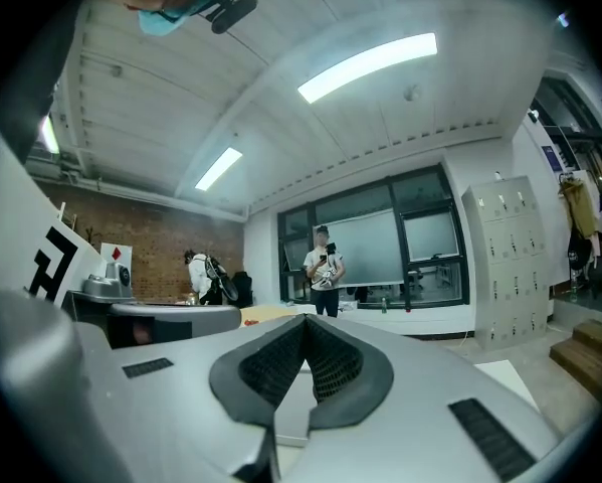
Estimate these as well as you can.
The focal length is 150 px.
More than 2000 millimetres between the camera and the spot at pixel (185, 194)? yes
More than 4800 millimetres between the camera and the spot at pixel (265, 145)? no
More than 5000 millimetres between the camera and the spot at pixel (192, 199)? no
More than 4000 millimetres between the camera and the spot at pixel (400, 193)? no
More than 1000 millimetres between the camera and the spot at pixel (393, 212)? yes
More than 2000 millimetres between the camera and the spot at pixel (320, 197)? yes
